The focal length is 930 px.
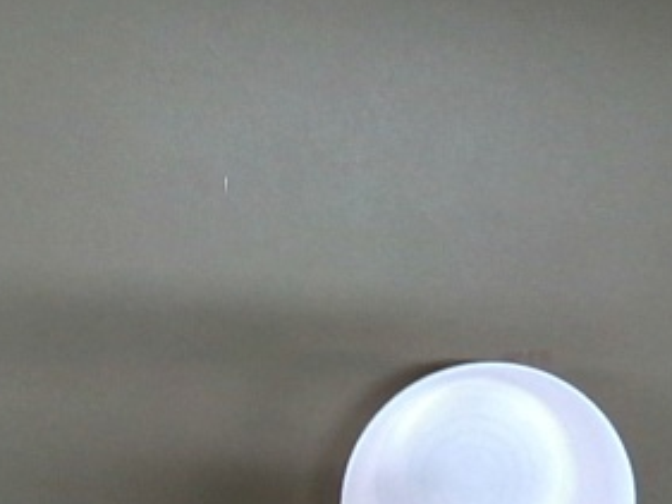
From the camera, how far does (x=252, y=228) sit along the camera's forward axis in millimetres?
406

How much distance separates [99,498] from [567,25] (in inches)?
11.51

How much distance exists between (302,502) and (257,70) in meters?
0.192

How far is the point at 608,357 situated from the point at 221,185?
18.8 cm

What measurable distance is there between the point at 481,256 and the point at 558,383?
68 mm

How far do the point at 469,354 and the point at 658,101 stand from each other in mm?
138

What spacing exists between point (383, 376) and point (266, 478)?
0.229ft

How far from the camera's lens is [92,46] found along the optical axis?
0.401 metres

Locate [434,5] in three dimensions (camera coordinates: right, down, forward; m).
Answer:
(0.042, -0.105, 0.405)

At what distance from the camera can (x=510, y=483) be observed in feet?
1.350

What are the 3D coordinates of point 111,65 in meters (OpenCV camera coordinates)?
(-0.096, -0.080, 0.401)

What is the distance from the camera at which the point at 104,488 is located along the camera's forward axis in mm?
407

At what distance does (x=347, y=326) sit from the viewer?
0.409 meters

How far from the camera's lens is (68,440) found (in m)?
0.406

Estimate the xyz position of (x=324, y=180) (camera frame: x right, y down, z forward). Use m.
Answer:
(-0.005, -0.031, 0.406)

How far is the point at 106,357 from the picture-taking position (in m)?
0.406

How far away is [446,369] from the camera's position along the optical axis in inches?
16.17

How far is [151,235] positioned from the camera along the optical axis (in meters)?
0.405
